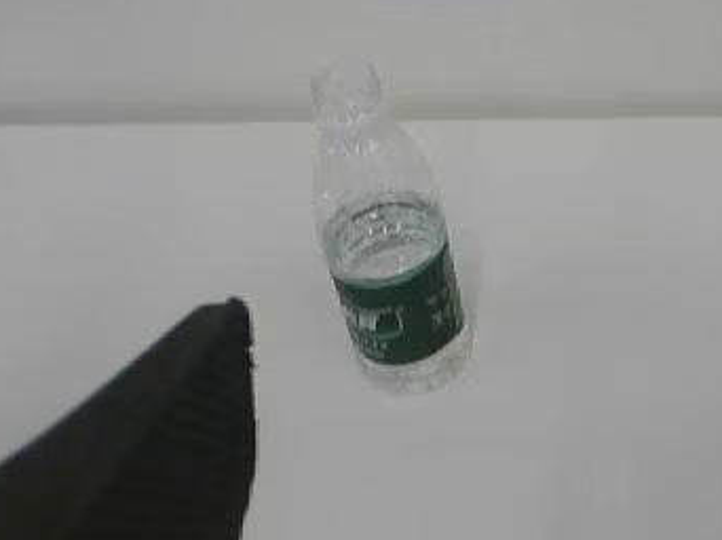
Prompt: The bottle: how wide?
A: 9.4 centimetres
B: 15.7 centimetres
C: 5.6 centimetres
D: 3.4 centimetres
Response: C: 5.6 centimetres

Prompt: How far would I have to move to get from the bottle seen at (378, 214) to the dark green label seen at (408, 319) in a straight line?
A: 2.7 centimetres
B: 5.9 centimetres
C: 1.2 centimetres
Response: B: 5.9 centimetres

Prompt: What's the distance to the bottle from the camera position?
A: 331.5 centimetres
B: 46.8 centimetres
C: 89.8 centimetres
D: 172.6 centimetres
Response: B: 46.8 centimetres

